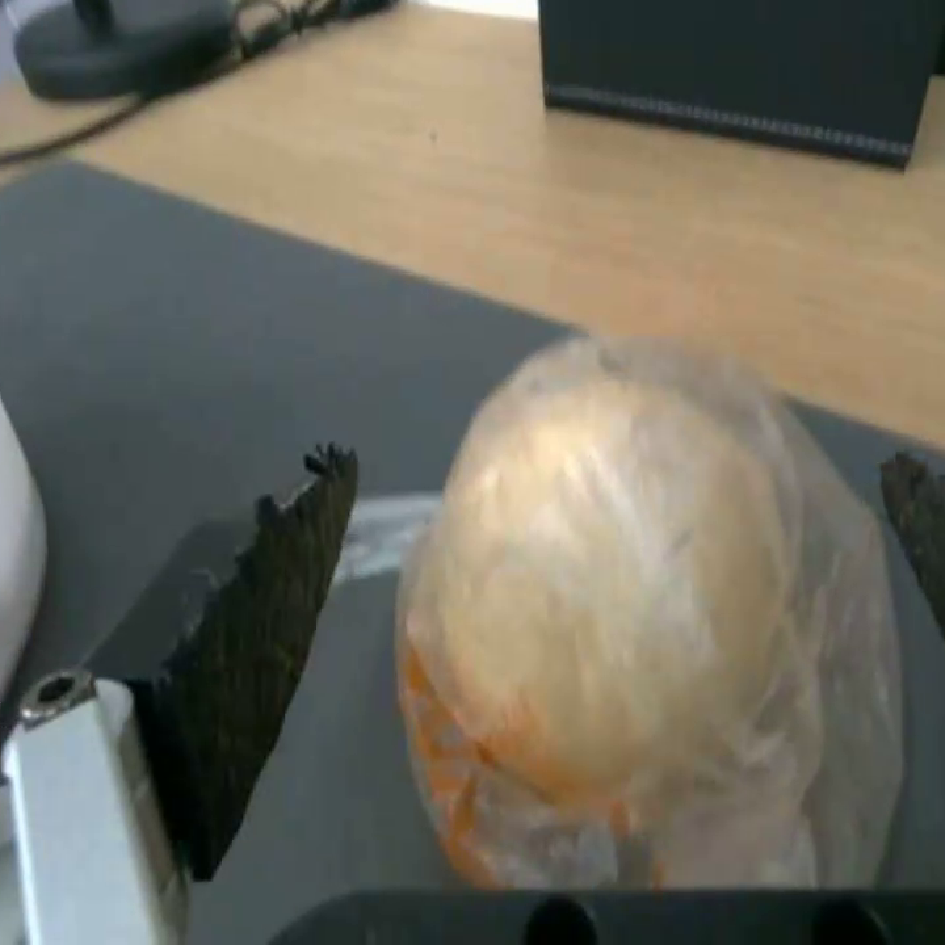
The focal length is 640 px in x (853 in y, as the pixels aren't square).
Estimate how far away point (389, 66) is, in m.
0.43
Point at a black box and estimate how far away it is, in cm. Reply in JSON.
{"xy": [828, 76], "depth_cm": 30.6}
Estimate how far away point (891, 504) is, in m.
0.12
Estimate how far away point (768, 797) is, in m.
0.11
